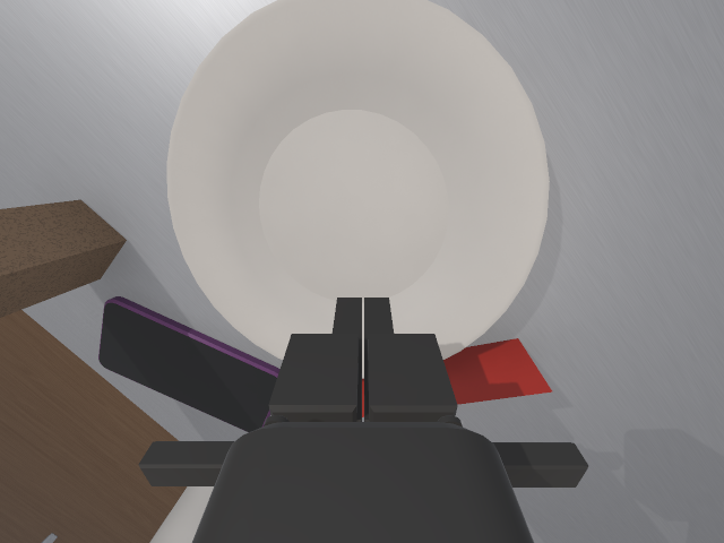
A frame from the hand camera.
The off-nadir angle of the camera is 22°.
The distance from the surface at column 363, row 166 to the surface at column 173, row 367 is 204 mm.
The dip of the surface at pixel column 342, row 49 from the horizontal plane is 31°.
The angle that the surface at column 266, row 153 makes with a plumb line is 69°.
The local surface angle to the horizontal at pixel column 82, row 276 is 90°.
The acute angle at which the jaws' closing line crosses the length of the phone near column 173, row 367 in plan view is 24°.
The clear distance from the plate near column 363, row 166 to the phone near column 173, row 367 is 35 mm.
